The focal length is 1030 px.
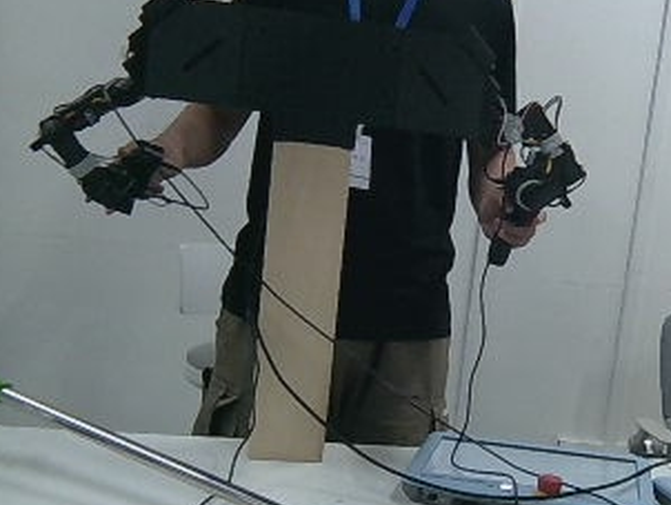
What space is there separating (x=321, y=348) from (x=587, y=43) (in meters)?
1.621

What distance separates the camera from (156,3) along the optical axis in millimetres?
1269

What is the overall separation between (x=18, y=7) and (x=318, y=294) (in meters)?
1.547

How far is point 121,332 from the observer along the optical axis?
2.611m

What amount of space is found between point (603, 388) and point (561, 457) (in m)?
1.507

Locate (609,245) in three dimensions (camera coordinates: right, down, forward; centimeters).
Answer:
(72.5, -2.1, 268.6)

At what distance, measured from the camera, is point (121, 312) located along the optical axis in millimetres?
2606

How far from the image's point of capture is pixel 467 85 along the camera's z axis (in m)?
1.274

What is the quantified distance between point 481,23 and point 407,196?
0.282 m

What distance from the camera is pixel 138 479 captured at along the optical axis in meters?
1.194

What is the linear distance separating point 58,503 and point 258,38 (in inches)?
22.35

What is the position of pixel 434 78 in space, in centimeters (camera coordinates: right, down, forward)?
(12.1, -21.0, 127.1)

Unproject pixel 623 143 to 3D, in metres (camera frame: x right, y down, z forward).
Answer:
(0.750, -0.288, 2.659)

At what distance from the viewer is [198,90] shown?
1.270 m

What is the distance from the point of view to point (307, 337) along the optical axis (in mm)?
1297

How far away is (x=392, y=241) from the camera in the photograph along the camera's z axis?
64.00 inches

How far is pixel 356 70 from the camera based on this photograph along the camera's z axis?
1266 mm

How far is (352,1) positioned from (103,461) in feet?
2.344
